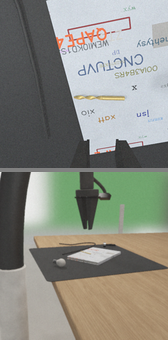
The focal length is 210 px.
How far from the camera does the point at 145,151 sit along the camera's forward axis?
29.4 centimetres

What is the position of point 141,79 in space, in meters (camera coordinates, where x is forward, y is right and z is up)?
(0.232, 0.064, 0.005)

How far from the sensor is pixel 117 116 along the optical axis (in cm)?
25.5

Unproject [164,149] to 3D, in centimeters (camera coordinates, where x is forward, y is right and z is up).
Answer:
(29.3, 11.3, -9.2)

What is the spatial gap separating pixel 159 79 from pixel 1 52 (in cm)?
17.4

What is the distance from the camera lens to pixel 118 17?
0.662ft

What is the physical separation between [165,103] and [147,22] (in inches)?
3.91

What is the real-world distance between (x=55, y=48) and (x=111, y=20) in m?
0.065

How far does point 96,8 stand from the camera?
0.650 ft

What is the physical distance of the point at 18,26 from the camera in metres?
0.214

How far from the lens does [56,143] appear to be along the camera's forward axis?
11.24 inches

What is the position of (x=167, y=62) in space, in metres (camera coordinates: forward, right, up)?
(0.224, 0.089, 0.023)

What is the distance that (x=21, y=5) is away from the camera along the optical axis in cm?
20.5

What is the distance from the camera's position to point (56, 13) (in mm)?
200

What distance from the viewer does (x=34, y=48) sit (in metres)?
0.225
